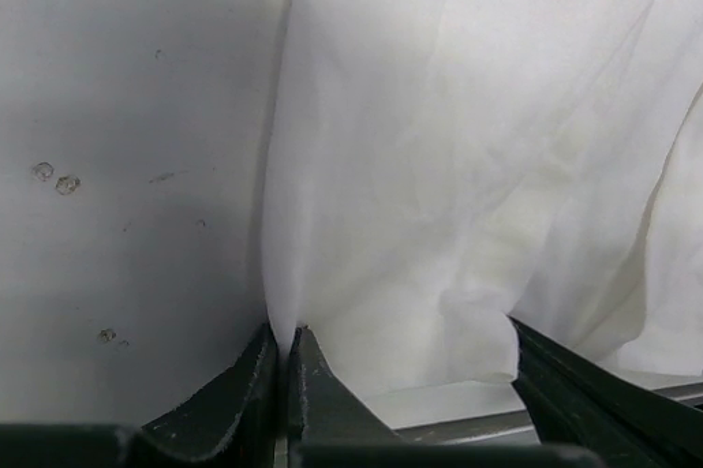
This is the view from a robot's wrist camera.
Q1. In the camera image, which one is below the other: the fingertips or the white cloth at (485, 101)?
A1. the fingertips

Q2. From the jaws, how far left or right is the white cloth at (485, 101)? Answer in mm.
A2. 53 right

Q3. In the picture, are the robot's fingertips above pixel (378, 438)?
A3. yes

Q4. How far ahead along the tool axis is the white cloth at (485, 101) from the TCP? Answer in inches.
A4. 1.8

